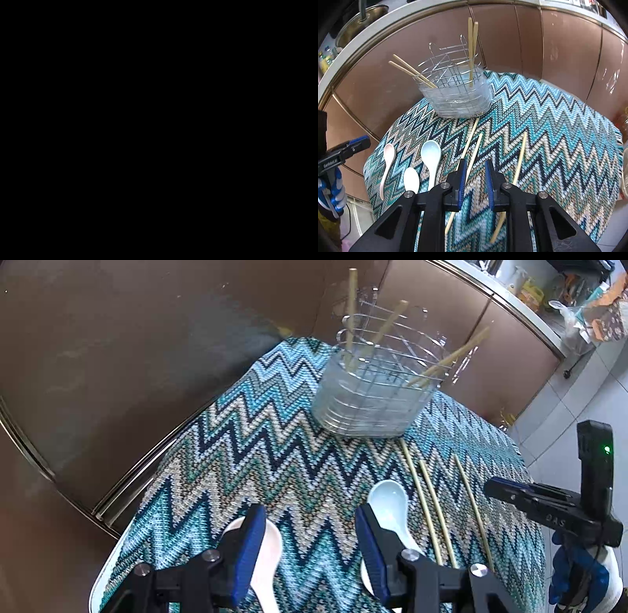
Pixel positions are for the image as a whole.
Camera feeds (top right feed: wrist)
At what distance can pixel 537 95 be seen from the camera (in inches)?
10.18

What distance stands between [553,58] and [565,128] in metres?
0.81

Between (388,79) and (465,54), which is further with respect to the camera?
(465,54)

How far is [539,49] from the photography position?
0.62m

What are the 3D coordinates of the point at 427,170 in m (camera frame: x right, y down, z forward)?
(-0.095, 0.075, 0.214)

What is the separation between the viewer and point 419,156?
237 mm

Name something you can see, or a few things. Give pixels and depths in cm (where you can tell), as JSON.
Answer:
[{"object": "clear wire-and-plastic utensil caddy", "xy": [459, 96]}, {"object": "zigzag cloth", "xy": [550, 126], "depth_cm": 20.4}, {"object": "metal pot", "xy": [360, 21]}]

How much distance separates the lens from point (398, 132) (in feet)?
1.00

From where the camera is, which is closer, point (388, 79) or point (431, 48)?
point (388, 79)

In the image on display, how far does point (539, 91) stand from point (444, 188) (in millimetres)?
303

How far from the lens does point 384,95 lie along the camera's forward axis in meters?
0.30

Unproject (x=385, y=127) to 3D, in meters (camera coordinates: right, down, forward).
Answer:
(-0.346, -0.020, 0.366)

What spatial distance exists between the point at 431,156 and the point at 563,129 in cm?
26.6

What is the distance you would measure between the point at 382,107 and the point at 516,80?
44.7 centimetres

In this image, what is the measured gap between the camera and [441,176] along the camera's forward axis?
200mm

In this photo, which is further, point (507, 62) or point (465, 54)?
point (507, 62)

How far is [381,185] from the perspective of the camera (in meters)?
0.20

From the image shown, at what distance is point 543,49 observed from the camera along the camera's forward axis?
64.3cm
